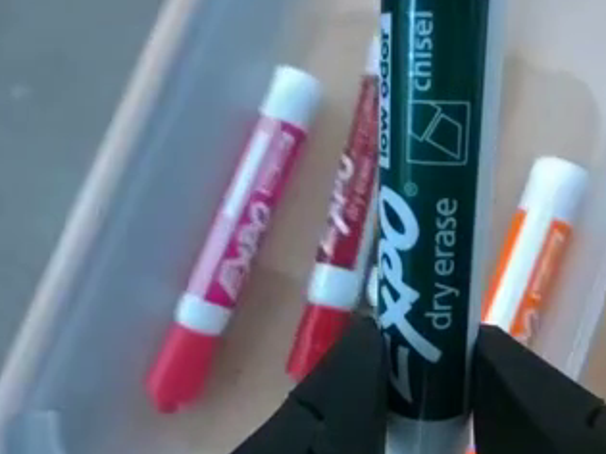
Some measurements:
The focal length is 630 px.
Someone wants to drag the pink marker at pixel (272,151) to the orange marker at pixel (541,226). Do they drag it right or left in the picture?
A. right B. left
A

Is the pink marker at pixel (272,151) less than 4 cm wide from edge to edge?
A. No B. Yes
B

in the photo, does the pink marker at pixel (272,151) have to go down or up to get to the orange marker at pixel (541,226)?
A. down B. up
A

